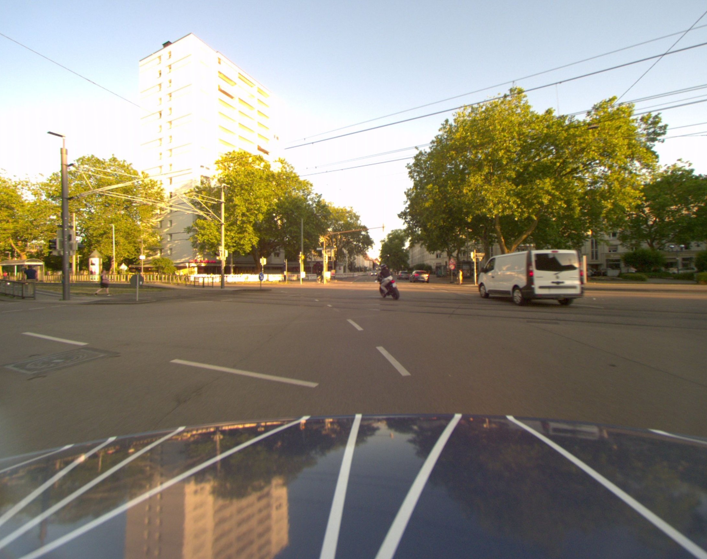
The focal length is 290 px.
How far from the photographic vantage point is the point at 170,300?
51.6 ft

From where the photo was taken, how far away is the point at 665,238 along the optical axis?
48.8 meters

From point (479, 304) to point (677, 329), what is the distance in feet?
18.9

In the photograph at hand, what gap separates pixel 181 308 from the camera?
12.6 m

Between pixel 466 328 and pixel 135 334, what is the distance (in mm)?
8687

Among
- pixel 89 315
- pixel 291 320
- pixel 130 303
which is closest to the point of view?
pixel 291 320

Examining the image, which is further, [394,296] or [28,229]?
[28,229]

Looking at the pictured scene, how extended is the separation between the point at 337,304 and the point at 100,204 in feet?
212

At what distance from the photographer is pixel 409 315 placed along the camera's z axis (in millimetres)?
9505

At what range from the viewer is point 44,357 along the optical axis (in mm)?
6241

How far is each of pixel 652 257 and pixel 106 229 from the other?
77680mm

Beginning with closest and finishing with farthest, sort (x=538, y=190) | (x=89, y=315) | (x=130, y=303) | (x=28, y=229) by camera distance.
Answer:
(x=89, y=315), (x=130, y=303), (x=538, y=190), (x=28, y=229)

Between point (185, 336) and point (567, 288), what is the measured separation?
35.7 feet

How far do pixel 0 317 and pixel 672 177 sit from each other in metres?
70.8

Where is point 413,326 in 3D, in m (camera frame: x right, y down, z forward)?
(1.62, 1.24, 7.99)

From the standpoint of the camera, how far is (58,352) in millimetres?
6540

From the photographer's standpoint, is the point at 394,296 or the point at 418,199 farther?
the point at 418,199

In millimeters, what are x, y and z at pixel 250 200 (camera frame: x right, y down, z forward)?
(-14966, -11542, 42908)

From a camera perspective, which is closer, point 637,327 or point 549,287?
point 637,327

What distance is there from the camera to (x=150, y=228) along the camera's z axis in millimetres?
55912

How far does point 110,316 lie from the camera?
36.6ft

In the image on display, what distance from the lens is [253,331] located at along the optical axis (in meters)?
7.88

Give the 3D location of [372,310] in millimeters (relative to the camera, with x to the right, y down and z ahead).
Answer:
(712, 1111, 10904)
